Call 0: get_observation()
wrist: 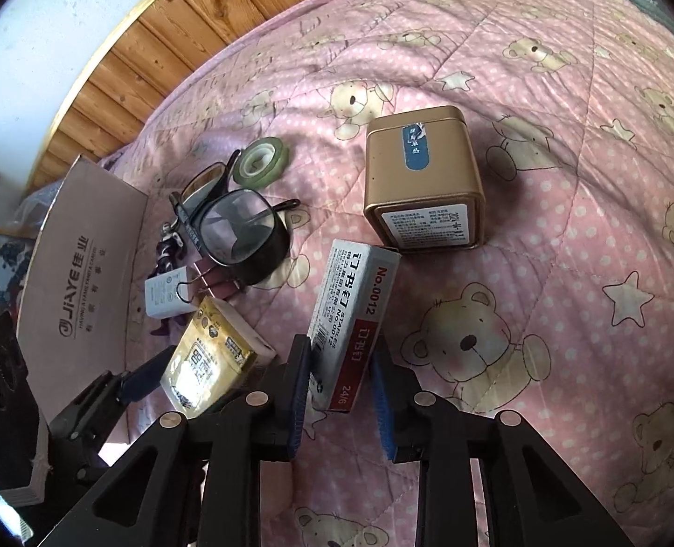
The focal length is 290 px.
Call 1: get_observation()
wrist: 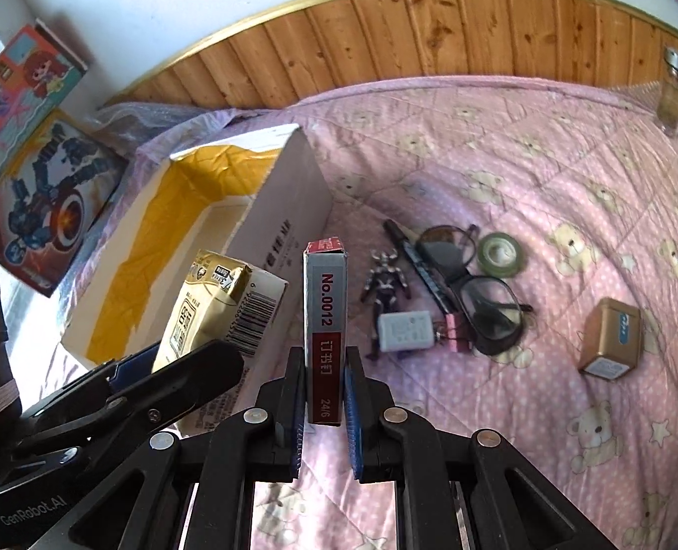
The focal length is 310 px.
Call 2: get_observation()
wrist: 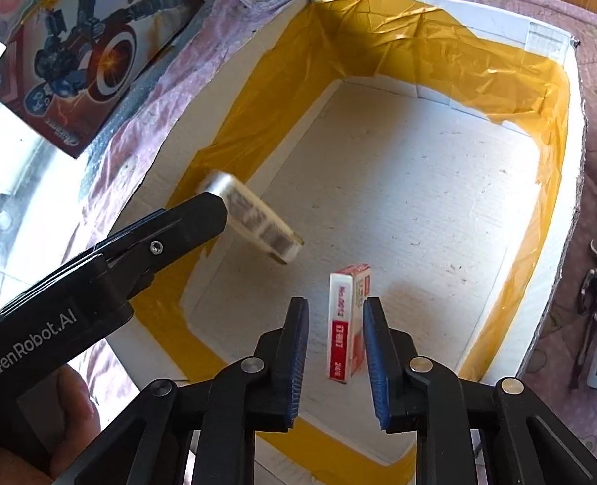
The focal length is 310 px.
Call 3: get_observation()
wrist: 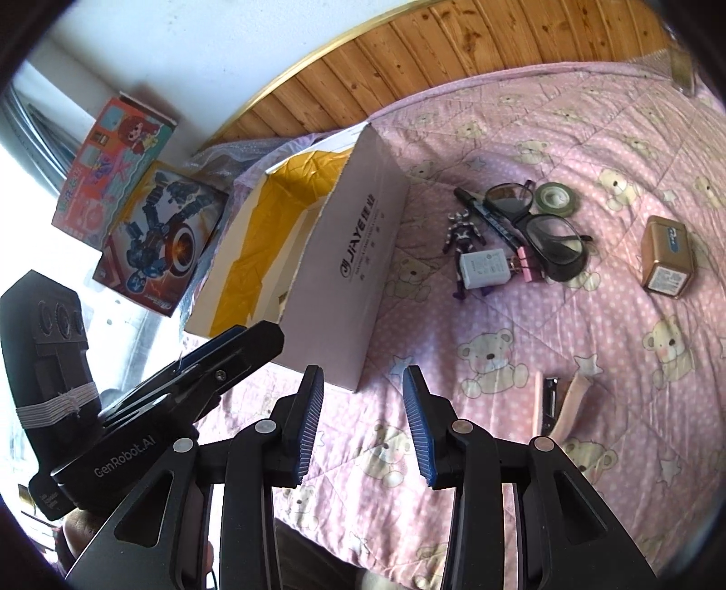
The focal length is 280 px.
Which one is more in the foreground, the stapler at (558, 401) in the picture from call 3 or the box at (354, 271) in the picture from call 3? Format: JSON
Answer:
{"estimate": "stapler"}
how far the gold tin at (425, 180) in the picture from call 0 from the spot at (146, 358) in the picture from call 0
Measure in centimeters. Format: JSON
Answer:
{"estimate_cm": 25.8}
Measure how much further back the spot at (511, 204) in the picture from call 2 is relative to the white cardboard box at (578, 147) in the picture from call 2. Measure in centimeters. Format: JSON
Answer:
{"estimate_cm": 11.5}
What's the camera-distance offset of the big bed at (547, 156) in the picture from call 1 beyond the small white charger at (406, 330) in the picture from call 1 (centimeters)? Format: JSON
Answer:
{"estimate_cm": 8.0}
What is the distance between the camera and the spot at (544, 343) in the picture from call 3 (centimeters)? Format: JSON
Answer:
{"estimate_cm": 19.7}
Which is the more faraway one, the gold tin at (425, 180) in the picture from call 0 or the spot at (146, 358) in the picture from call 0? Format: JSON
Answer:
{"estimate": "spot at (146, 358) in the picture from call 0"}
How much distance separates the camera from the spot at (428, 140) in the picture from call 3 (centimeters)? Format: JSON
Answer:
{"estimate_cm": 42.2}
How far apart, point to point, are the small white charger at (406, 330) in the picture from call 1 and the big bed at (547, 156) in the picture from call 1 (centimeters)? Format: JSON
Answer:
{"estimate_cm": 32.0}
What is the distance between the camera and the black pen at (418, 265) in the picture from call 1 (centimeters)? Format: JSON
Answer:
{"estimate_cm": 29.1}
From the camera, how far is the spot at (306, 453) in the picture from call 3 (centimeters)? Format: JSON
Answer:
{"estimate_cm": 7.9}
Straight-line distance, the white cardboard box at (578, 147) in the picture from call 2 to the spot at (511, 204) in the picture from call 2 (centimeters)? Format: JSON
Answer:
{"estimate_cm": 12.7}
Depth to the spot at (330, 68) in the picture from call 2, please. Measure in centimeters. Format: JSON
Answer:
{"estimate_cm": 27.8}
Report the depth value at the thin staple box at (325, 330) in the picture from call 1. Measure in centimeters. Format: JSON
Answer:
{"estimate_cm": 10.4}
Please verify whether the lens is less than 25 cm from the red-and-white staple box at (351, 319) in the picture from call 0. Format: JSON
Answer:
{"estimate": true}
